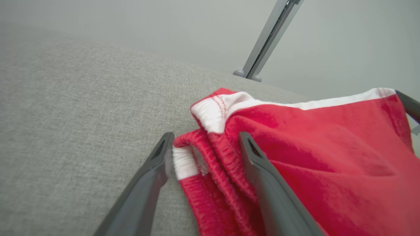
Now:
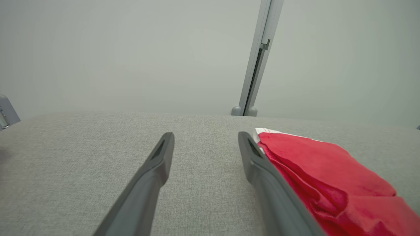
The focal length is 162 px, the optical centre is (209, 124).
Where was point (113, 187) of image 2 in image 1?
[36, 166]
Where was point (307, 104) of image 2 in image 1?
[315, 85]
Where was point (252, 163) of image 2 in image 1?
on the gripper
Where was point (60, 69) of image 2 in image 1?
out of view
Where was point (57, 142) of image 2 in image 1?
out of view
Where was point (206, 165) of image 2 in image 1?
hidden
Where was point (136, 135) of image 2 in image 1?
[102, 74]
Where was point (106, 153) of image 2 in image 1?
[39, 95]
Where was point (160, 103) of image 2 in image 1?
[148, 44]
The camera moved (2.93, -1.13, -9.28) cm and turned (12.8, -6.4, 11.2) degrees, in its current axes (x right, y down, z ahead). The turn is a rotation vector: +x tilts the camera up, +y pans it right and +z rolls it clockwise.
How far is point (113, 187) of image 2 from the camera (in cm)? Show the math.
In image 1: (36, 166)
Lens distortion: too large to triangulate
Depth by eye ≈ 17.6 cm
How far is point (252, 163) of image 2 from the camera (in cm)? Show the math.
In image 1: it moves with the camera, so can't triangulate
Depth by eye ≈ 7.8 cm
